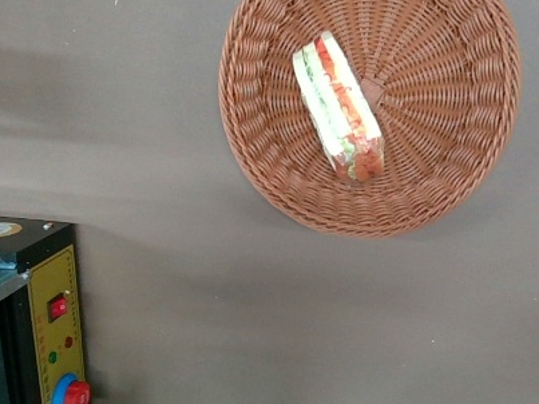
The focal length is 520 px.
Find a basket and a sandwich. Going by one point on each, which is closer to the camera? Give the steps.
Basket: pixel (456, 133), depth: about 55.2 cm
Sandwich: pixel (339, 113), depth: about 46.0 cm
Compare the depths: 46.0 < 55.2
Answer: sandwich
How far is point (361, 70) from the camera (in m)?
0.537
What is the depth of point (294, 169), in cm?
57.3
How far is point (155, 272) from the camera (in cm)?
63.7
